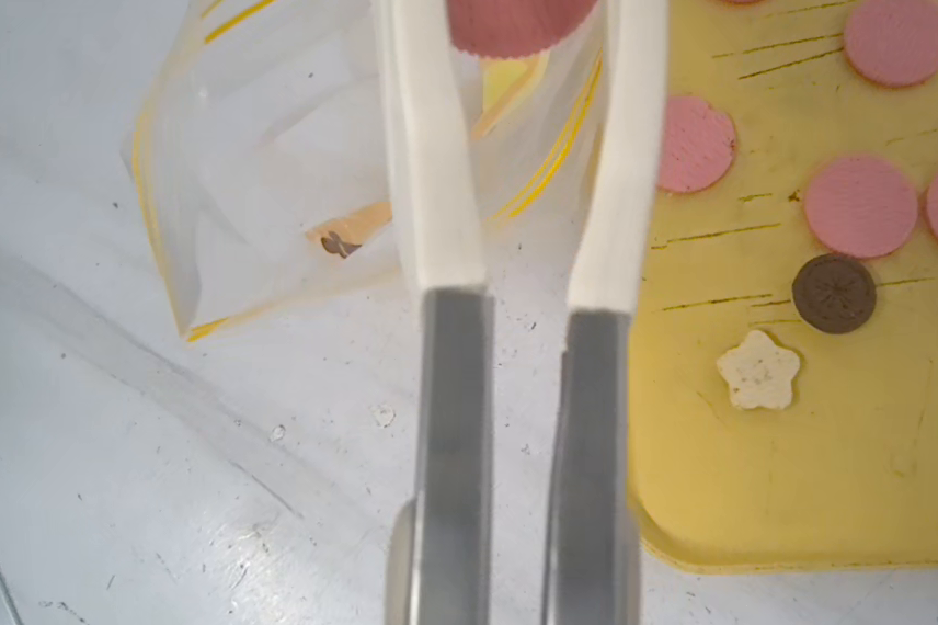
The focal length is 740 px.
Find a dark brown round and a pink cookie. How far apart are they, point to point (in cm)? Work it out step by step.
Dark brown round: at (835, 290), depth ~ 29.4 cm
Pink cookie: at (857, 199), depth ~ 30.5 cm
Gap across the image ~ 3.8 cm
Depth gap = 30.5 - 29.4 = 1.1 cm
Distance = sqrt(gap across the image**2 + depth gap**2) = sqrt(3.8**2 + 1.1**2) = 4.0 cm
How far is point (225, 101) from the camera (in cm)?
37.1
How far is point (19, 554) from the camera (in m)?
0.329
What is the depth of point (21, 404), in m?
0.347
